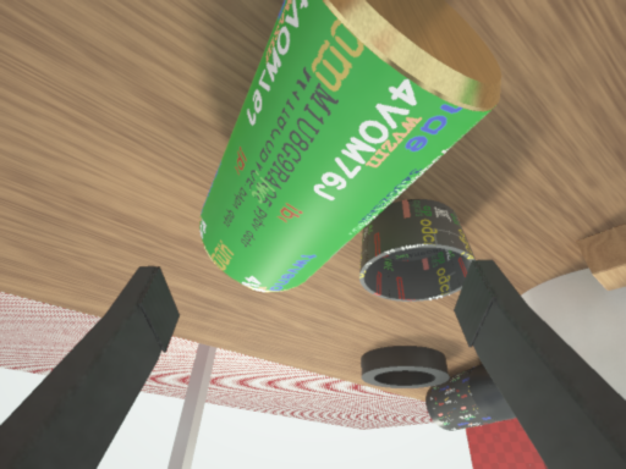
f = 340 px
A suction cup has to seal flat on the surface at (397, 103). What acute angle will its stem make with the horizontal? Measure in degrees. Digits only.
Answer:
83
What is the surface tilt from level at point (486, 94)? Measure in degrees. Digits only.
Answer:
55
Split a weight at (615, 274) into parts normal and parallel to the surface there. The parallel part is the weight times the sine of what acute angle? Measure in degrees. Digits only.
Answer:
2
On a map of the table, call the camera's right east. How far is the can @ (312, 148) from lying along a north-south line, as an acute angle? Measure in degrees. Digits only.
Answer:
25
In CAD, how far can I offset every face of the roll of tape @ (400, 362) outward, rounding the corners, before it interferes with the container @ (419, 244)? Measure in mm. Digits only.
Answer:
193
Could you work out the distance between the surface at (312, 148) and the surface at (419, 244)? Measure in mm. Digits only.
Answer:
104
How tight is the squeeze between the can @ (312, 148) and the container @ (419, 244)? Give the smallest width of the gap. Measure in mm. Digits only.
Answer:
27
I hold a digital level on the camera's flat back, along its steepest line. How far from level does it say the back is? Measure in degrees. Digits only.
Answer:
54
